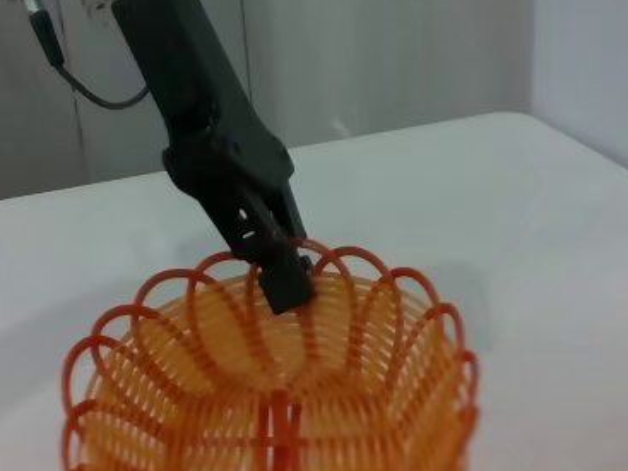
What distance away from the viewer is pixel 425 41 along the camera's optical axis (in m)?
1.286

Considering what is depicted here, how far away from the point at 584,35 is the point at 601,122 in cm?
6.7

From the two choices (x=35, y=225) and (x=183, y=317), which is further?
(x=35, y=225)

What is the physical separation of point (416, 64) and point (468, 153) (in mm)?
540

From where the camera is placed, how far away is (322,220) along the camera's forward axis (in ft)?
2.323

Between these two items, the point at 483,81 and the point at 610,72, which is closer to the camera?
the point at 610,72

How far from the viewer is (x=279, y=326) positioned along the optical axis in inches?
17.55

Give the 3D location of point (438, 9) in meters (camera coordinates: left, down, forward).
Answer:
(-0.149, -0.270, 1.229)

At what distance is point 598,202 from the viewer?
2.362 ft

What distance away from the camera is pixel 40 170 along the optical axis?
1.990 meters

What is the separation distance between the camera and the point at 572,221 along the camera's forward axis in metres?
0.697

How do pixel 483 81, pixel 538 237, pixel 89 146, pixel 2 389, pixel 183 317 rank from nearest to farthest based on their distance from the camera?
pixel 183 317
pixel 2 389
pixel 538 237
pixel 483 81
pixel 89 146

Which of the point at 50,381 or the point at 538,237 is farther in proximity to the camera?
the point at 538,237

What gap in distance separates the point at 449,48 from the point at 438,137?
0.419 m

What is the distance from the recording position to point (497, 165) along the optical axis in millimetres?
785

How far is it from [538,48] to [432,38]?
0.424 m

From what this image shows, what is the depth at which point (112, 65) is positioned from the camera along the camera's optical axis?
6.421 feet

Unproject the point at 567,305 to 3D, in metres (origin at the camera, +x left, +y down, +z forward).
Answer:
(-0.144, 0.040, 0.599)

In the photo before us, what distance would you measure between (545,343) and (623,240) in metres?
0.138

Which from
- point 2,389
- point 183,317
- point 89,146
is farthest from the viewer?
point 89,146

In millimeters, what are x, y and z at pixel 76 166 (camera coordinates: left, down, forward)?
(464, -134, 2008)

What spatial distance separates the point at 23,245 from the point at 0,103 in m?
1.308

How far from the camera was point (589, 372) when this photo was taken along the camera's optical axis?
541mm
